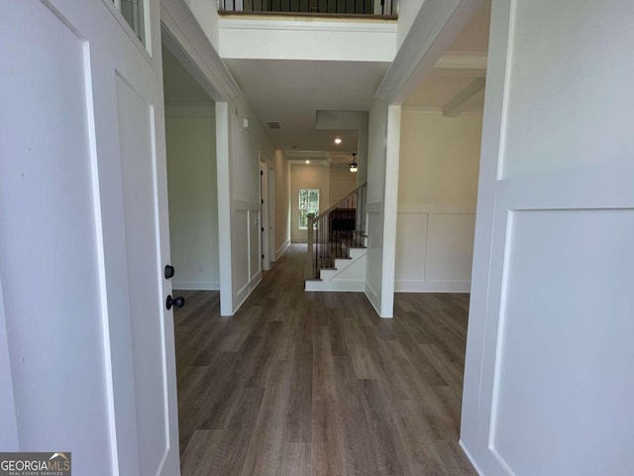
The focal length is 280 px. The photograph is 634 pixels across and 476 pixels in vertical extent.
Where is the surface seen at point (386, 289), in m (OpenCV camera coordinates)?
(0.81, 0.59, 3.23)

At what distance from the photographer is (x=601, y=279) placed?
805 millimetres

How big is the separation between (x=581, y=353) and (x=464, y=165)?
383cm

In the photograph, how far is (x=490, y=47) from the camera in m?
1.27

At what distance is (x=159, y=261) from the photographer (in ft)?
3.60

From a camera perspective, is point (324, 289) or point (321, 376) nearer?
point (321, 376)

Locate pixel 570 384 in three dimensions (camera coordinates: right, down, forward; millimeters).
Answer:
(814, 470, 897)

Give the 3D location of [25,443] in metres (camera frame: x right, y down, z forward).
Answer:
(-0.52, 0.36, 0.49)

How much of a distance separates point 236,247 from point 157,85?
2.48 meters

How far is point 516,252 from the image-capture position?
44.5 inches

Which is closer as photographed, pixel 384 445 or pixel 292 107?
pixel 384 445

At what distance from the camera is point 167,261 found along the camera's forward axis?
119cm

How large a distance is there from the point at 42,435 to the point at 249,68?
3.15 m

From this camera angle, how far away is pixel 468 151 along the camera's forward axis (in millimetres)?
4125

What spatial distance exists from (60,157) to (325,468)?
5.31ft

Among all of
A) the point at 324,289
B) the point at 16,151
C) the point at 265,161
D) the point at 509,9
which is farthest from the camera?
the point at 265,161

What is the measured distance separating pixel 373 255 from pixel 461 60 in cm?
227

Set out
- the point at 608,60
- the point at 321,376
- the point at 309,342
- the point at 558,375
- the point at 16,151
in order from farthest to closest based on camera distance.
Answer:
1. the point at 309,342
2. the point at 321,376
3. the point at 558,375
4. the point at 608,60
5. the point at 16,151

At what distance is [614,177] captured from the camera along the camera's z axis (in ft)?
2.47

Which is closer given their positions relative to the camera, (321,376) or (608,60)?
(608,60)

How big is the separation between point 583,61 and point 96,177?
1.43 meters

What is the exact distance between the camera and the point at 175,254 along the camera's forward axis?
4254 mm

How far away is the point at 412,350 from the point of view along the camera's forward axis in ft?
8.33
